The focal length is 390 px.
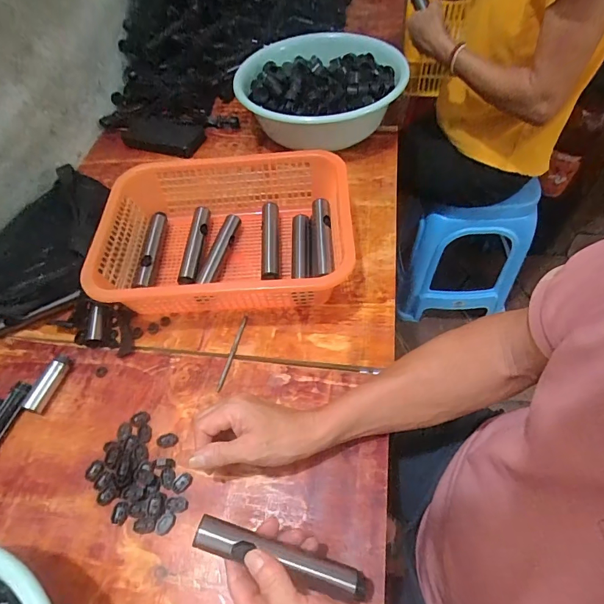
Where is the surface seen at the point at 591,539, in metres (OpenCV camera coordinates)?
(0.164, 0.135, 0.222)

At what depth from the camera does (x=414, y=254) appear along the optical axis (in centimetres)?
104.9

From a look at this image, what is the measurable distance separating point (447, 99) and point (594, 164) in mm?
546

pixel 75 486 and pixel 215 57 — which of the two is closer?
pixel 75 486

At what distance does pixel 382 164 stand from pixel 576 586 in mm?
606

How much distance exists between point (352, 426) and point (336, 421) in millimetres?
20

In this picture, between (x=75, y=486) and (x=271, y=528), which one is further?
(x=75, y=486)

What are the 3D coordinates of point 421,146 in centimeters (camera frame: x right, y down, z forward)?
(25.6, -33.3, 86.1)

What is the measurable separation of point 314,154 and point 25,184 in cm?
45.4

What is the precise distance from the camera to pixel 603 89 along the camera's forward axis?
2.865ft

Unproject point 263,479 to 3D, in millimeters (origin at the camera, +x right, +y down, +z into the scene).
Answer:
(-42, 190, 414)

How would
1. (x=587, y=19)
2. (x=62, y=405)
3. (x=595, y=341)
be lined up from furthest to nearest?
(x=587, y=19), (x=62, y=405), (x=595, y=341)

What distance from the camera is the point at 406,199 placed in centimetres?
98.2

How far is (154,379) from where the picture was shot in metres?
0.50

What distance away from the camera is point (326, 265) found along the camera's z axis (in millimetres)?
559

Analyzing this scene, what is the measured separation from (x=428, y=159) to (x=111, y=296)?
0.74 meters

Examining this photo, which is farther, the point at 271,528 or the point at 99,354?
the point at 99,354

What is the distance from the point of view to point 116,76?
74.1 cm

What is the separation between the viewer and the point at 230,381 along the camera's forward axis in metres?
0.49

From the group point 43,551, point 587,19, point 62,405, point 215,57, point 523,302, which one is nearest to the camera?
point 43,551

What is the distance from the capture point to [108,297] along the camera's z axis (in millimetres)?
464

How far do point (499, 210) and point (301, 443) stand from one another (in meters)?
0.76

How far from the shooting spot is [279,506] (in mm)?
398
